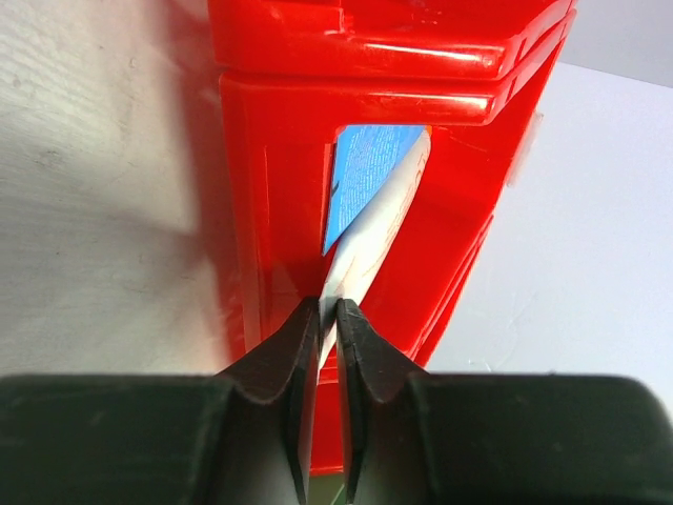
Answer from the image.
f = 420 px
The spot at pixel (187, 268) and the spot at pixel (514, 273) differ in depth, and the closer of them is the spot at pixel (187, 268).
The spot at pixel (201, 298) and the spot at pixel (301, 80) sit about 0.11 metres from each other.
Given the spot at pixel (301, 80) and the spot at pixel (559, 288), the farther one from the lens is the spot at pixel (559, 288).
Measured from the camera, the spot at pixel (532, 55) is 0.13 metres away.
The camera depth at the spot at pixel (651, 27) is 0.37 metres.
The distance separating the spot at pixel (532, 55) and the spot at pixel (187, 268) is roughly 0.13 metres.
As the crow flies, the spot at pixel (559, 288) to the spot at pixel (651, 27) is 0.26 metres.
